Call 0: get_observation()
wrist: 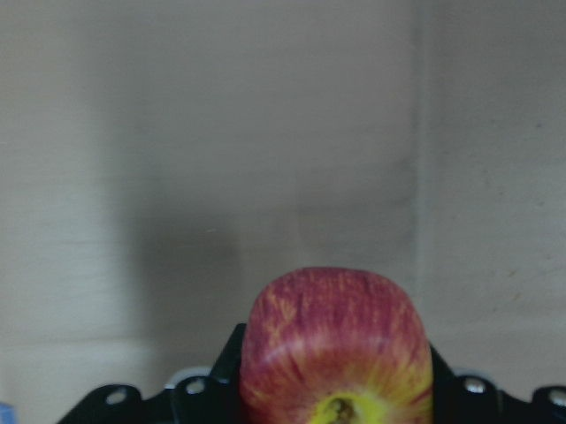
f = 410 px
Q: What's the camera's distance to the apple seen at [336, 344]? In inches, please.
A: about 4.2 in
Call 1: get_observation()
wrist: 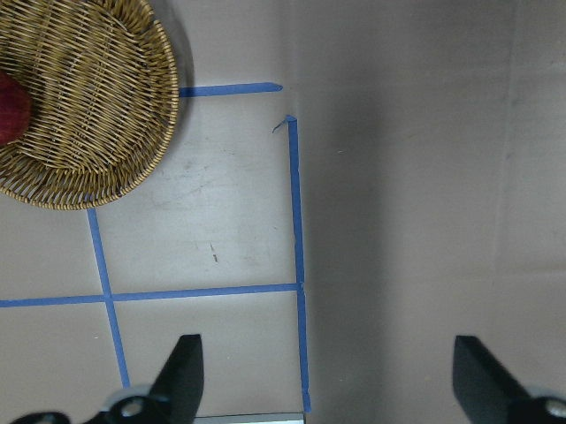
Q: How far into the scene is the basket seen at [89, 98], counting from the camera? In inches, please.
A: about 16.9 in
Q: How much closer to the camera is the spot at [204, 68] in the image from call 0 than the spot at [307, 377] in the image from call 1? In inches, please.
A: 14.2 in
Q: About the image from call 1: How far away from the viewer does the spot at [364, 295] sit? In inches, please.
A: about 20.0 in
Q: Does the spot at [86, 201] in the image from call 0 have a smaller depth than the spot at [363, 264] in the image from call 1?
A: yes
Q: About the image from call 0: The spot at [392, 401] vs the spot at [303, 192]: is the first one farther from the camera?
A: no
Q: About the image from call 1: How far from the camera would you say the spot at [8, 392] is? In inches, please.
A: about 21.1 in
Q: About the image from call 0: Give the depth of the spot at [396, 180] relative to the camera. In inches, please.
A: about 7.5 in
